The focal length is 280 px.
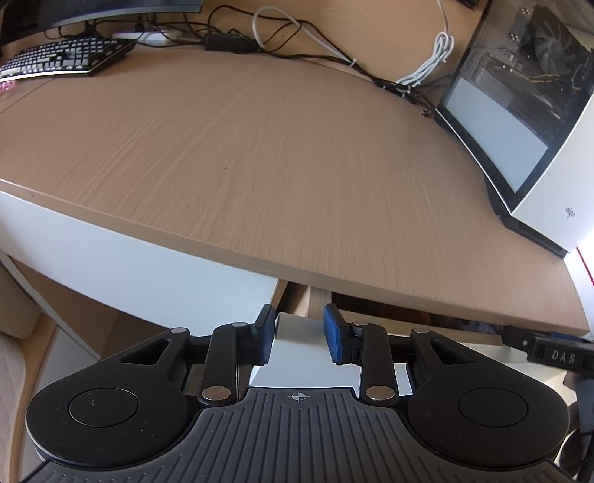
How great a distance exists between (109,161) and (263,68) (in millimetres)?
361

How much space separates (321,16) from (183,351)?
2.171 feet

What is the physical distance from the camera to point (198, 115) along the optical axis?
0.880 feet

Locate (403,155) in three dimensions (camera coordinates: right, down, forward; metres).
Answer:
(0.136, -0.122, 0.335)

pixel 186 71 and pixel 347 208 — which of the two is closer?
pixel 347 208

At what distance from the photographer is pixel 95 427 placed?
0.040 metres

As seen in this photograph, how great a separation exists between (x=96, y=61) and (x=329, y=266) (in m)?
0.518

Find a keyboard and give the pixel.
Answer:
(59, 59)

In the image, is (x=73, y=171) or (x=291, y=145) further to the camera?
(x=291, y=145)

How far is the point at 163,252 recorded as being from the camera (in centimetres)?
18.4

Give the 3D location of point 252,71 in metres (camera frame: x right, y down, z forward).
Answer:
(-0.082, -0.305, 0.408)

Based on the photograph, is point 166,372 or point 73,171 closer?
point 166,372

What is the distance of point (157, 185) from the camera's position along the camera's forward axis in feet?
0.623

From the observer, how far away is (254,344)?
0.098m

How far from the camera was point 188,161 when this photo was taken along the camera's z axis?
215 millimetres

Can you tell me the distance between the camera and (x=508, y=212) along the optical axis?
0.275 meters

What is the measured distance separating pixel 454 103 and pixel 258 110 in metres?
0.393

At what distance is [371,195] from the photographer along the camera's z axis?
24.8 cm
